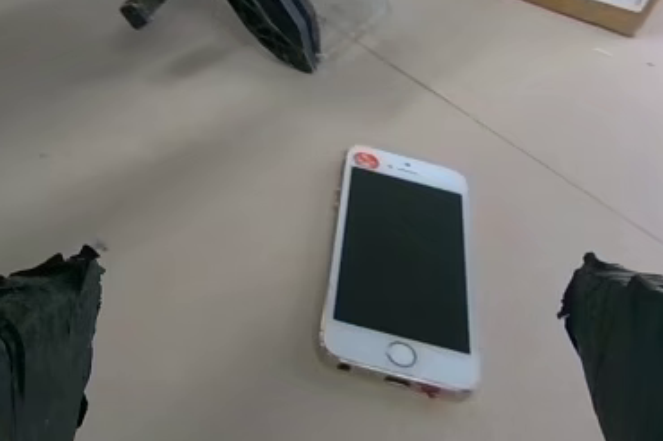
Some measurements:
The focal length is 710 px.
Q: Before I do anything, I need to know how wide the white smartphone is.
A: 2.1 inches.
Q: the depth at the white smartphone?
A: 9.8 inches.
